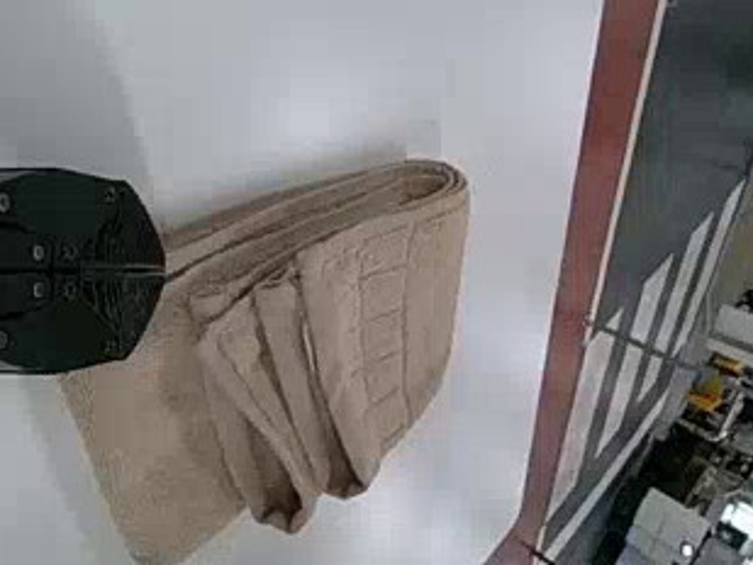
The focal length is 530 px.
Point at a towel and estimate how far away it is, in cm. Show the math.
Location: (276, 383)
Edge pixels: (82, 430), (454, 306)
Span in the image = sqrt((454 - 82)^2 + (430 - 306)^2) = 392 px
True span ≈ 21.9 cm
Distance = focal length * true span / span in the image = 530 * 21.9 / 392 = 29.6 cm
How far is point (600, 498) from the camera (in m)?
6.49
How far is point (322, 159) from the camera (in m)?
0.28
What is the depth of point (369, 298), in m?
0.29
